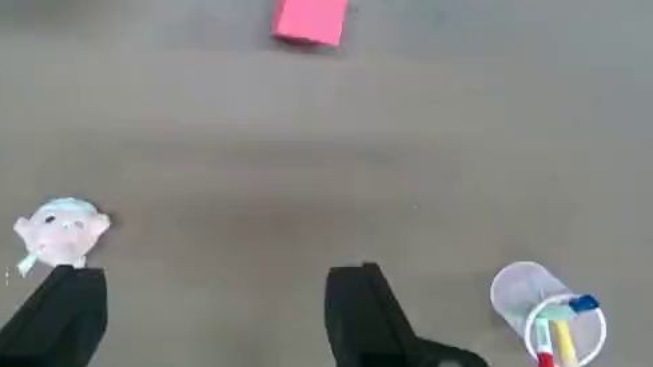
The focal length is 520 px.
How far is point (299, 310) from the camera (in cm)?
66.6
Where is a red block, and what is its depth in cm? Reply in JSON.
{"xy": [311, 10], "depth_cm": 49.4}
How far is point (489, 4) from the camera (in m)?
0.615
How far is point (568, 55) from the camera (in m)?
0.623
